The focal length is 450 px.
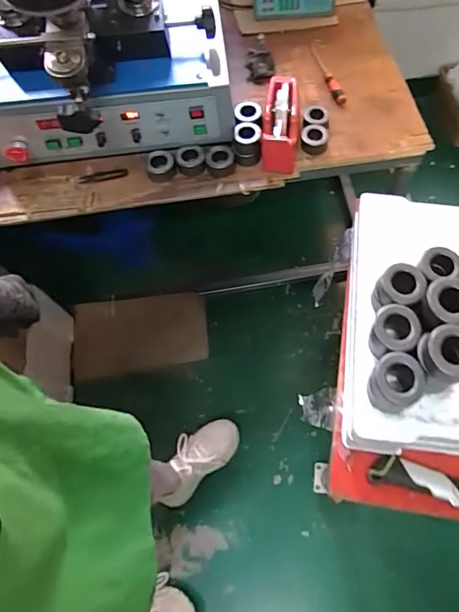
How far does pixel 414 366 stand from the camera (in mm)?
553

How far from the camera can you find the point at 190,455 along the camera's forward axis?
1220 mm

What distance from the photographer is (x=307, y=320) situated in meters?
1.45

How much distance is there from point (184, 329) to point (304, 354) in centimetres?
38.1

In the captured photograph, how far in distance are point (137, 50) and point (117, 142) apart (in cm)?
19.4

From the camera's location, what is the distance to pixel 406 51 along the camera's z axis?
5.085 feet

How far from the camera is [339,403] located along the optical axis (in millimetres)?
711

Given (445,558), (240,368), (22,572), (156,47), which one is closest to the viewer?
(22,572)

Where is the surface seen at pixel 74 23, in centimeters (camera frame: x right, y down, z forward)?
(-25.5, -46.9, 70.7)

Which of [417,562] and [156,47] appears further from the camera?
[417,562]

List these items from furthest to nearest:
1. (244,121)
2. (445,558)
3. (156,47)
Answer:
(445,558), (244,121), (156,47)

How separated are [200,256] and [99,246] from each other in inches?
12.47

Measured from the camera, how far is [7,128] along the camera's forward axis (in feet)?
2.84

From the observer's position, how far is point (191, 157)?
94.6cm

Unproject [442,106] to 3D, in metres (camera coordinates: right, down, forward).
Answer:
(0.865, -0.809, 1.606)

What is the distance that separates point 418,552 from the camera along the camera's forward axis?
3.995 ft

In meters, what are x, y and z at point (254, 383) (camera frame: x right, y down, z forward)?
(0.090, 0.209, 1.435)

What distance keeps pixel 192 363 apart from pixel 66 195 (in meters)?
0.69

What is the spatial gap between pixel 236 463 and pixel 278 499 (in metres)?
0.14

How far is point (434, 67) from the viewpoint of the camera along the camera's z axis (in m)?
1.59

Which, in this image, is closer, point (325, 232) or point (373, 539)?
point (373, 539)

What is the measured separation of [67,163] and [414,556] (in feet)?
4.07
